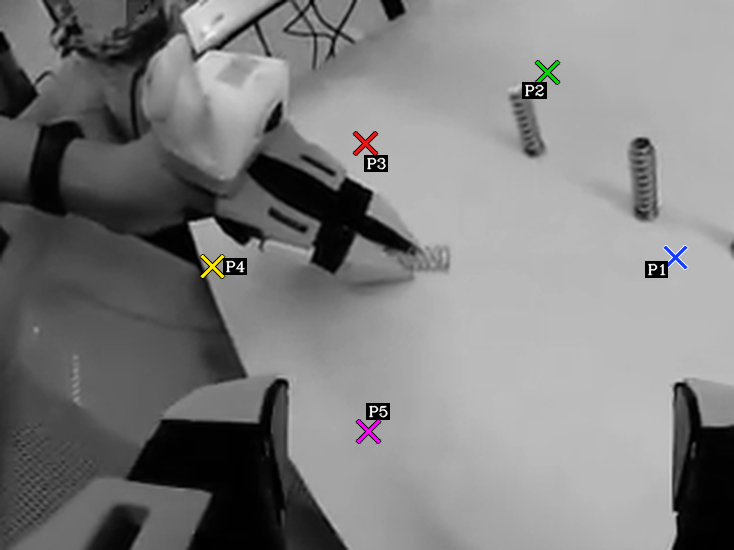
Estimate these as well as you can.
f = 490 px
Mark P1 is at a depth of 0.237 m.
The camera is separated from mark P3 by 0.452 m.
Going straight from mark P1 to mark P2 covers 0.249 m.
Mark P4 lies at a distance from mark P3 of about 0.187 m.
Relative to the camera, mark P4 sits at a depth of 0.438 m.
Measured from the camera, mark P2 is 0.403 m away.
